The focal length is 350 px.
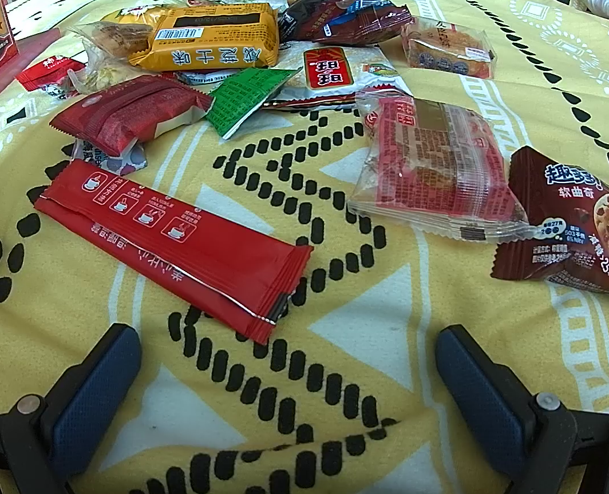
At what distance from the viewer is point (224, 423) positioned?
0.288 ft

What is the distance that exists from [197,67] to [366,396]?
7.73 inches

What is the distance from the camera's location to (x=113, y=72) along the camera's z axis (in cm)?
17.6

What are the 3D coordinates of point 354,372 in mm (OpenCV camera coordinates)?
(15, 37, 97)

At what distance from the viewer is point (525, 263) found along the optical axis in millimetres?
110

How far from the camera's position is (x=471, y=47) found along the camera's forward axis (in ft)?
0.685

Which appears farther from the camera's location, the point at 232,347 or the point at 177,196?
the point at 177,196

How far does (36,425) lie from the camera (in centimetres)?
5.4

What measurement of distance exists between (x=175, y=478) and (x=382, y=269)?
0.092 meters

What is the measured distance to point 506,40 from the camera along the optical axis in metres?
0.266

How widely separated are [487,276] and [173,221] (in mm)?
114

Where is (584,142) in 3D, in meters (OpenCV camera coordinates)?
(0.184, -0.065, 0.167)

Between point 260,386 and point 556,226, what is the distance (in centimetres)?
12.2

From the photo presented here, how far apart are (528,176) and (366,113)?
82 millimetres

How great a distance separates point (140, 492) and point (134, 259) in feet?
0.258

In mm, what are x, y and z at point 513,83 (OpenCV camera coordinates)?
(157, -118, 206)

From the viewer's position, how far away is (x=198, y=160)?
5.85 inches

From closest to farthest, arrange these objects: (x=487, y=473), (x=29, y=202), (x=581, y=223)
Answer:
(x=487, y=473)
(x=581, y=223)
(x=29, y=202)

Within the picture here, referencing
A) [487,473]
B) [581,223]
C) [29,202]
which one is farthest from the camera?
[29,202]

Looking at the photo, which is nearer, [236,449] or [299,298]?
[236,449]

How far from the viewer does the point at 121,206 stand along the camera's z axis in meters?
0.124

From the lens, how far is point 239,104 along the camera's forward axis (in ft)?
0.515

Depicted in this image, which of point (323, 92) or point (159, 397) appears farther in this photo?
point (323, 92)
